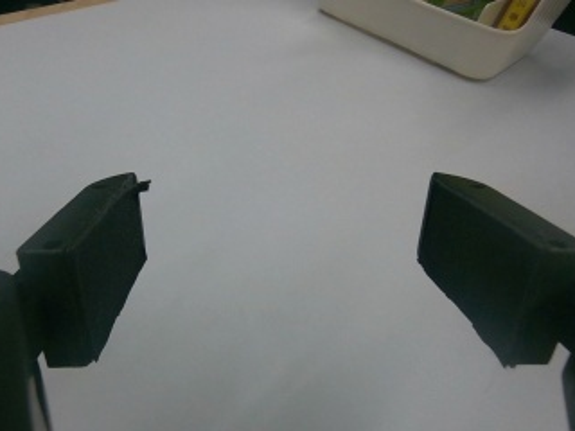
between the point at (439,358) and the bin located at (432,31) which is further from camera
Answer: The bin located at (432,31)
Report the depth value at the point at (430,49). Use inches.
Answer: 15.5 in
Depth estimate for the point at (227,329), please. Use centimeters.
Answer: 17.9 cm
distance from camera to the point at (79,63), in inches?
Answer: 12.5 in
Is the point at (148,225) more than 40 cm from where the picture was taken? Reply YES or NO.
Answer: NO
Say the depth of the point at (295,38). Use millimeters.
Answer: 406 mm
